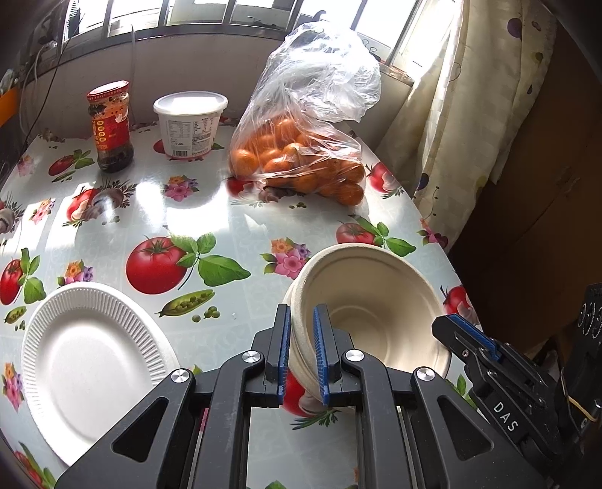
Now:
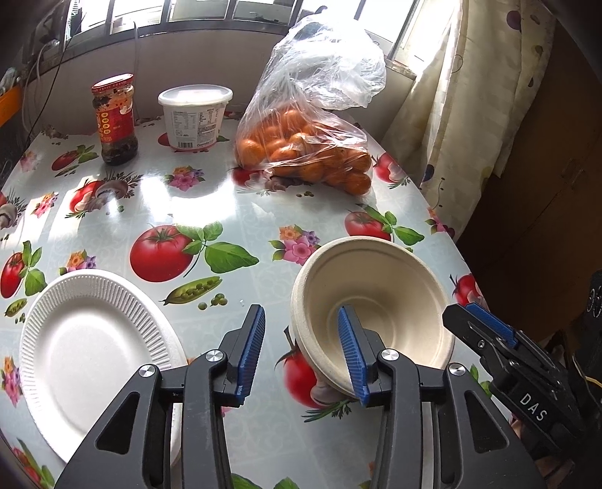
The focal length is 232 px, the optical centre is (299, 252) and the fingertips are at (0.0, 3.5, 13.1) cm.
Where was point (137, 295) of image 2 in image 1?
[134, 309]
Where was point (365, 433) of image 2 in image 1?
[349, 439]
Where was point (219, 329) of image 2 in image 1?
[212, 341]
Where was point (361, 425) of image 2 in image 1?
[346, 433]
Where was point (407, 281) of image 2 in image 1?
[402, 291]
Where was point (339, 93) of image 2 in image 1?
[332, 105]
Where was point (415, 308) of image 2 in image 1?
[410, 319]
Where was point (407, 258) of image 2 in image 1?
[402, 267]
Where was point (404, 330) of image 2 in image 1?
[399, 341]
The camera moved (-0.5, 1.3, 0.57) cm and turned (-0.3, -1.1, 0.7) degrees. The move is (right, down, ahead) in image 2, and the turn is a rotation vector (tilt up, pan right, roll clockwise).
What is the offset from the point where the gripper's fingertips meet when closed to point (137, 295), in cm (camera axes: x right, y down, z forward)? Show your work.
Same point in image 1: (134, 309)
Lens distortion: too large to triangulate
Depth ≈ 14.1 cm
Right of the camera ≈ -12.1 cm
Down from the camera ≈ 3.2 cm
From the fingertips = (right, down, depth) − fingertips = (-12.1, 3.2, 14.1) − (0.0, 3.5, 13.1) = (-12.1, -0.3, 1.0) cm
Would closing now pinch that exact spot? no
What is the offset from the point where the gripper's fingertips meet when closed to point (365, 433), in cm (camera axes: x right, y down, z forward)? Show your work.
Same point in image 1: (349, 439)
Lens distortion: too large to triangulate
Depth ≈ 14.6 cm
Right of the camera ≈ 5.6 cm
Down from the camera ≈ 15.3 cm
From the fingertips = (right, down, depth) − fingertips = (5.6, 15.3, 14.6) − (0.0, 3.5, 13.1) = (5.6, 11.8, 1.5) cm
Would closing now pinch that exact spot? no
